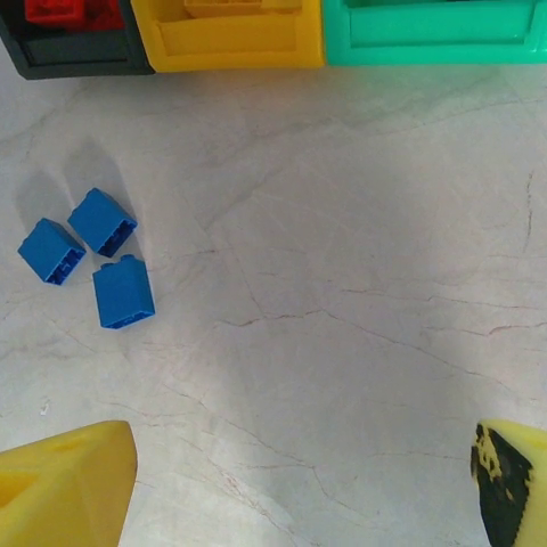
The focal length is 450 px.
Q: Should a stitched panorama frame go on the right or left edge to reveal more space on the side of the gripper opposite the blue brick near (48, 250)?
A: right
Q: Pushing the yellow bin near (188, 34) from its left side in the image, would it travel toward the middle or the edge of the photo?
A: the middle
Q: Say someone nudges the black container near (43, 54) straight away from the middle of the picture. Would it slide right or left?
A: left
